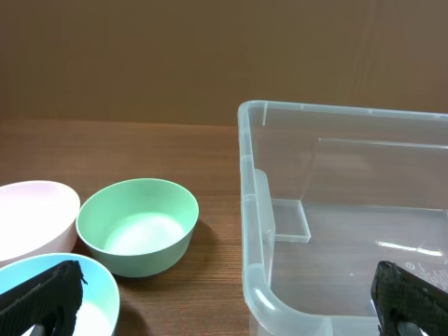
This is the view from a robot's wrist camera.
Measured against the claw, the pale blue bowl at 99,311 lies left.
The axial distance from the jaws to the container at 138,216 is 22.8 cm.
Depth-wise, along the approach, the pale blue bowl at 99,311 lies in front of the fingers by 10.3 cm.
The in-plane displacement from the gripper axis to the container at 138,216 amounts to 10.8 cm left and 13.7 cm down.
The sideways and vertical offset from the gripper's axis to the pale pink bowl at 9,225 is 23.8 cm left and 12.6 cm down.
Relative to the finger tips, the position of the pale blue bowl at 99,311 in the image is lower.
